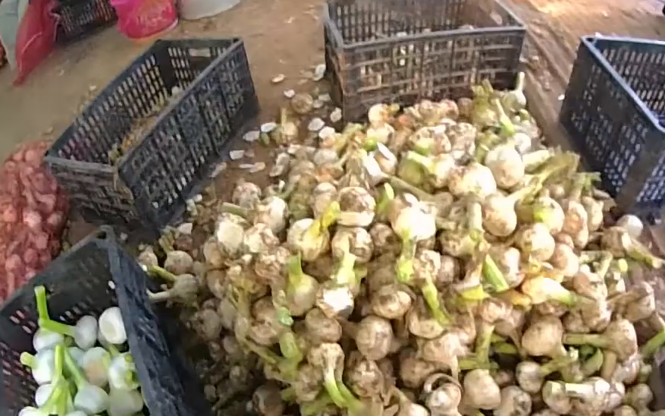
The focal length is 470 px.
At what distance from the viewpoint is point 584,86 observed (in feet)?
2.66

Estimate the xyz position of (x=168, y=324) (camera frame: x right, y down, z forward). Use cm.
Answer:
(-30.3, 18.8, 79.2)

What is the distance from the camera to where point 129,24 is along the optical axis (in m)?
1.55

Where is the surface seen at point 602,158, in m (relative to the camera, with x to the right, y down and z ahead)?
(0.506, -0.119, 0.796)

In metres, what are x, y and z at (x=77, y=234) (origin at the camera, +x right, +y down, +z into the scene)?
(-0.644, 0.023, 1.047)

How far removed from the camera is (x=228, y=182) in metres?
1.06

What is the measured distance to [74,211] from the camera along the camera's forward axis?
1039 millimetres

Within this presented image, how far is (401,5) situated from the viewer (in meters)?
1.20

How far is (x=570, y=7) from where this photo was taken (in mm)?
1344

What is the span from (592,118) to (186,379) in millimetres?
878

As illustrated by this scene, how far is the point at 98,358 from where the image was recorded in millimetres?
658

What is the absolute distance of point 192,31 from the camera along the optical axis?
5.398 feet

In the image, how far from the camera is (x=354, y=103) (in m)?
1.09
